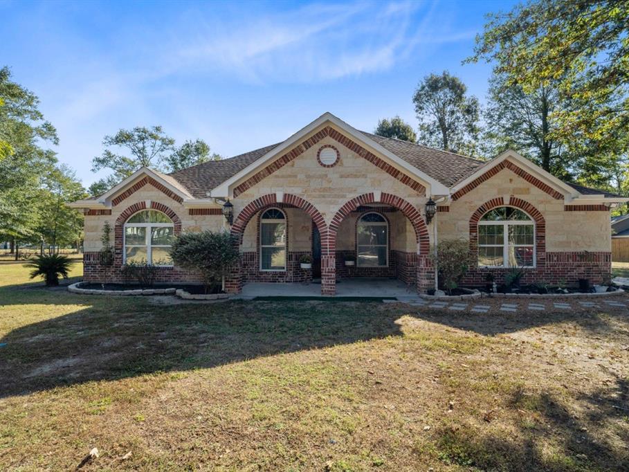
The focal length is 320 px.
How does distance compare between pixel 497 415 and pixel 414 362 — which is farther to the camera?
pixel 414 362

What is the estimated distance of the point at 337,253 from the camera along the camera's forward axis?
1397 centimetres

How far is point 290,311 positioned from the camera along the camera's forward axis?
8.32 m

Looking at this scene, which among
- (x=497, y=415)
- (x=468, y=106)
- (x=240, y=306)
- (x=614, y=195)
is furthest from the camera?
(x=468, y=106)

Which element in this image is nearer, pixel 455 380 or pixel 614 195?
pixel 455 380

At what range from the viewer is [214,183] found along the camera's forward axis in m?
13.6

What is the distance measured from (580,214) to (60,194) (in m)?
45.2

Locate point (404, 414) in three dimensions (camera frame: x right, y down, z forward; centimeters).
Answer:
(101, 201, 354)

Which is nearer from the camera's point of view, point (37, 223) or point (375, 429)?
point (375, 429)

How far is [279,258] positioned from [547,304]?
29.9 ft

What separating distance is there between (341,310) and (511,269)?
7.06 metres

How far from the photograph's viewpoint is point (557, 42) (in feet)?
23.8

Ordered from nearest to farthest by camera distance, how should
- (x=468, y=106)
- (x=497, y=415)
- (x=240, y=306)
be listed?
1. (x=497, y=415)
2. (x=240, y=306)
3. (x=468, y=106)

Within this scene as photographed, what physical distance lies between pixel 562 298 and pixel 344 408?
31.1 ft

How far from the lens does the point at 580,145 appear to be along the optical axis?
28.5 feet

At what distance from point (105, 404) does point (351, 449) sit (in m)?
2.92

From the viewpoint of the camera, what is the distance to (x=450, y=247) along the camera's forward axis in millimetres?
10190

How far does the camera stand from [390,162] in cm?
1004

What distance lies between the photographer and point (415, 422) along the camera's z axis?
3390 millimetres

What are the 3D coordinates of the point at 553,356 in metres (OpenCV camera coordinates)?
(4.01, 2.02, 5.21)

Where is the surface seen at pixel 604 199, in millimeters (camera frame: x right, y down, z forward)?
(10129, -1268, 10834)

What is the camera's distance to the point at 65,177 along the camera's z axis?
37977mm

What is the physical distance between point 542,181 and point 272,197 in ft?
31.2
